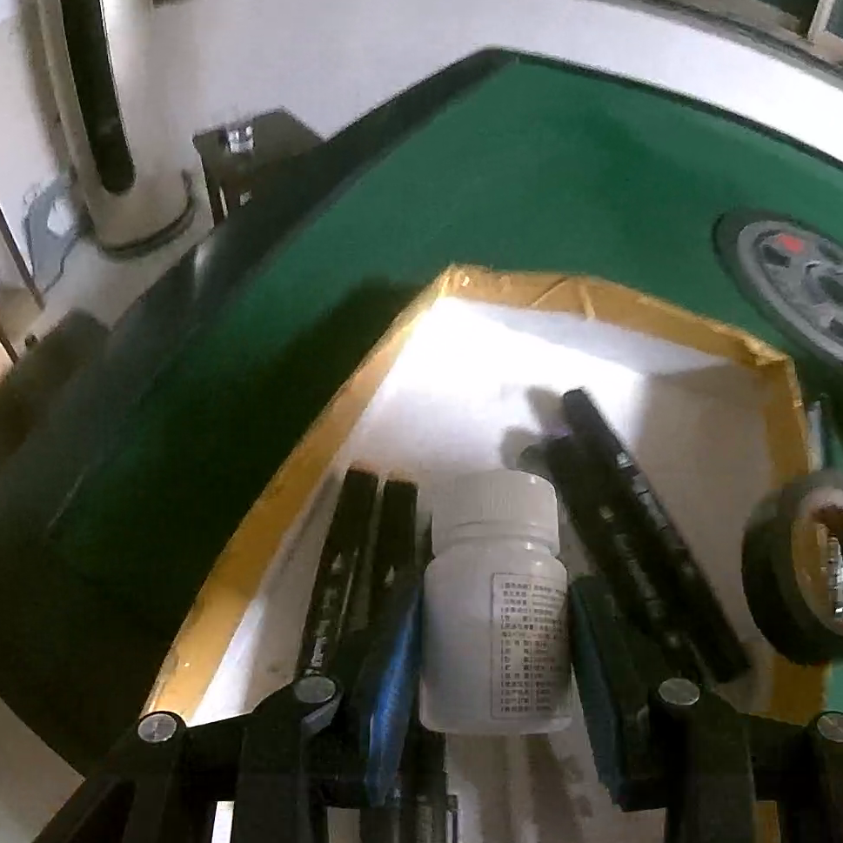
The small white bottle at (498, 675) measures 30 mm across.
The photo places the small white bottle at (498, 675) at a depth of 100 mm.
